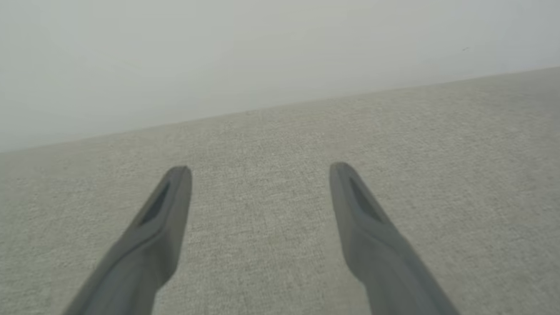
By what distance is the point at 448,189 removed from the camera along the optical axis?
0.752 feet

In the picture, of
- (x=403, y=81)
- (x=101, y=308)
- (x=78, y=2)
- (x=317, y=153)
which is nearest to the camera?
(x=101, y=308)

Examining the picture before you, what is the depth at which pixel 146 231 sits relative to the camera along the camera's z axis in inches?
3.22

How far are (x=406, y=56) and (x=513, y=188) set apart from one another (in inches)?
15.03

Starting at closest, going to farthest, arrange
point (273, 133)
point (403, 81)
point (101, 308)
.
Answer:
point (101, 308), point (273, 133), point (403, 81)

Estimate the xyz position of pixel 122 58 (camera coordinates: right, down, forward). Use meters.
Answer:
(-0.217, -0.137, 0.476)

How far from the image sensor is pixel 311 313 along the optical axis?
164 mm

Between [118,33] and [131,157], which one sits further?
[118,33]

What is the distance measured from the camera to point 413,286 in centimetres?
6.6

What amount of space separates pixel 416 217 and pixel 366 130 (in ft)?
0.38

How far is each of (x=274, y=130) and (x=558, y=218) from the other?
0.22 metres

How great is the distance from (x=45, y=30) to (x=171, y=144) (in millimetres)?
284

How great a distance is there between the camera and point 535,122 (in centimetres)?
29.5

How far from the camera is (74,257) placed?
204mm

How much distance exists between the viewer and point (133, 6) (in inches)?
17.55

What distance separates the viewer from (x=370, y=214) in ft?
0.28

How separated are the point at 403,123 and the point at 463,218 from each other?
12.8 centimetres

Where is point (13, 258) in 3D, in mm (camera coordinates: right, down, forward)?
(-161, 61, 208)

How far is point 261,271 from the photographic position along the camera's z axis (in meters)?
0.19

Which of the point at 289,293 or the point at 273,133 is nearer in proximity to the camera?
the point at 289,293

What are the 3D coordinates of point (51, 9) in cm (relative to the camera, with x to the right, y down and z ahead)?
(-29.0, -18.8, 42.9)

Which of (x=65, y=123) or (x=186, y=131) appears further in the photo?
(x=65, y=123)

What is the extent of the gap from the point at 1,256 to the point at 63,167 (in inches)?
4.26
